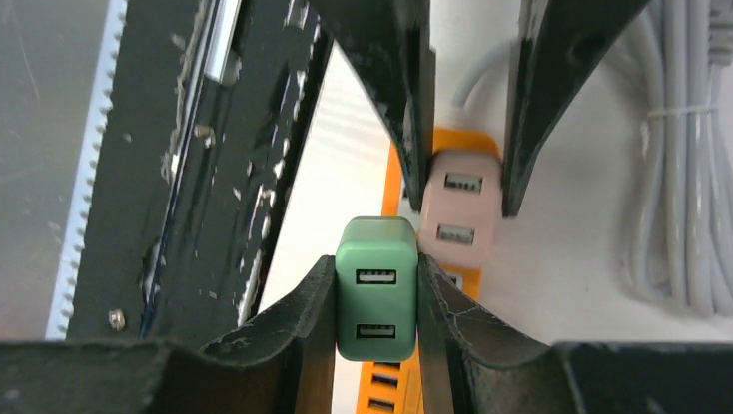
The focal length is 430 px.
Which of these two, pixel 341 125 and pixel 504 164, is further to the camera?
pixel 341 125

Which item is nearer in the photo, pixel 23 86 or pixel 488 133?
pixel 488 133

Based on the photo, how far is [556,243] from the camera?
210mm

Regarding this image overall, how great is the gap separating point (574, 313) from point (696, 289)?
0.06m

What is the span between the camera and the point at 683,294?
17.0cm

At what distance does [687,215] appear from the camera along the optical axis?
0.534ft

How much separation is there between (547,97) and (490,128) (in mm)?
107

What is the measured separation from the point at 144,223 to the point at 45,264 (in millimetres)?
80

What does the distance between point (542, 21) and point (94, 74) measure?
26.1 cm

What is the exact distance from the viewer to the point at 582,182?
20.5 cm

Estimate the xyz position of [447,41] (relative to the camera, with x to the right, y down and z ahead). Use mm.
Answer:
(41, -83, 215)

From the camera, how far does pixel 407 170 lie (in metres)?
0.14

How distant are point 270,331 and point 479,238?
8.5 cm

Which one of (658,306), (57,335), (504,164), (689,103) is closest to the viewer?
(504,164)

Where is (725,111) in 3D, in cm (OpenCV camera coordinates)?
(16.3, -4.4, 18.9)

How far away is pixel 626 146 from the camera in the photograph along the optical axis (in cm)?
20.0

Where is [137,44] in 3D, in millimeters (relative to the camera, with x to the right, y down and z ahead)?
(-130, -92, 249)

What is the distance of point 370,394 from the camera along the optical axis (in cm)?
20.5

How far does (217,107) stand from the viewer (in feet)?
0.80

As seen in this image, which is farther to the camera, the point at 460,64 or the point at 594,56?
the point at 460,64

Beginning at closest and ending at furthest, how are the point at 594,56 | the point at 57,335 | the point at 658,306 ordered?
1. the point at 594,56
2. the point at 658,306
3. the point at 57,335

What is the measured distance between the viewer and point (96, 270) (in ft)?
0.88

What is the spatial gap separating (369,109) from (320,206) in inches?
2.29
